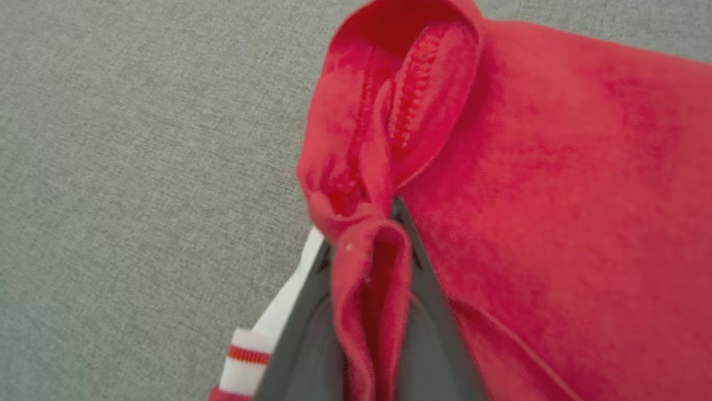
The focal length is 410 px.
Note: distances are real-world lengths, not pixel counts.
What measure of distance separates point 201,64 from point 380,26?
0.113 m

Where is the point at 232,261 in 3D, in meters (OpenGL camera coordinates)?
(-0.045, -0.022, -0.152)

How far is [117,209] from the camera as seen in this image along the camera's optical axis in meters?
0.173

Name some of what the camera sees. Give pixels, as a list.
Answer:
- garment (612, 168)

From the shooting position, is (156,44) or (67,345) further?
(156,44)

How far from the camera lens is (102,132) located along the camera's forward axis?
0.189 metres

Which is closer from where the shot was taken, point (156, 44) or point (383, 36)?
point (383, 36)

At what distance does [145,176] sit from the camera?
0.174 meters

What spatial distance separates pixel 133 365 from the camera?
151 millimetres

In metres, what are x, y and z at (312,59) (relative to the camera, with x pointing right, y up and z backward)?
(-0.019, 0.062, -0.176)

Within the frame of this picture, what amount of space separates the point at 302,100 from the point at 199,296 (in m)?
0.086

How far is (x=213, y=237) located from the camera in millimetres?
157

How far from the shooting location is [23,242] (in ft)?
0.597

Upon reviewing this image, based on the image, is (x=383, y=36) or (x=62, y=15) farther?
(x=62, y=15)

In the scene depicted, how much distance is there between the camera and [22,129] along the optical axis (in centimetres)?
20.5

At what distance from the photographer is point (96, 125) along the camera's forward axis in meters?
0.192

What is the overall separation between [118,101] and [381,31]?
147 millimetres

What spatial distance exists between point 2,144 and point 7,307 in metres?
0.089
